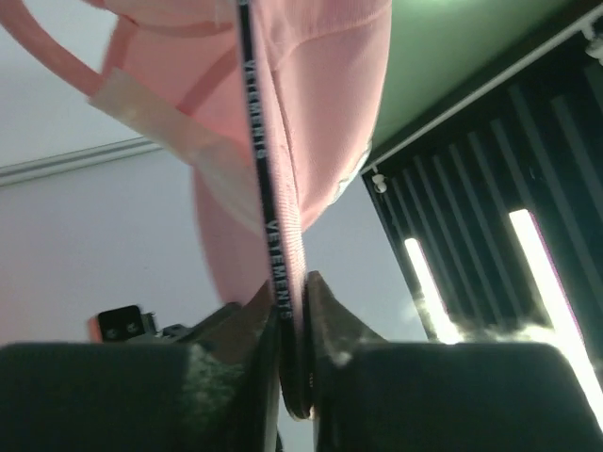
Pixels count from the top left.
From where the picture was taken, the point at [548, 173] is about 173.9 cm away.
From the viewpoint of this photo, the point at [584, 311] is 176.1 cm away.
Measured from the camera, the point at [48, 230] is 71.2 cm away.
